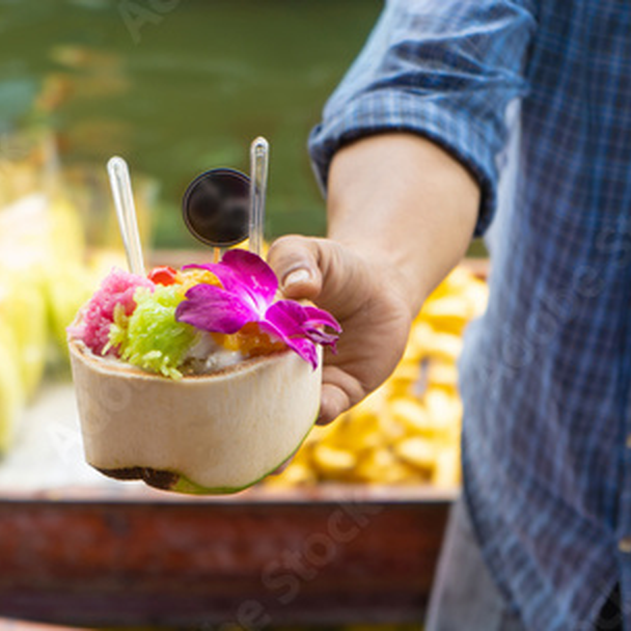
Give me the range from the camera to the coconut ice cream. Measure in centimetres. Format: JSON
Answer: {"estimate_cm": 73.1}
Estimate the camera's range to the spot at pixel (131, 387). Measure in centimetres. Format: JSON
Answer: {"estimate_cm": 72.5}
If I'm looking through this camera, how far away is the spot at pixel (422, 50) (centimetres)? Format: JSON
Answer: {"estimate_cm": 94.7}
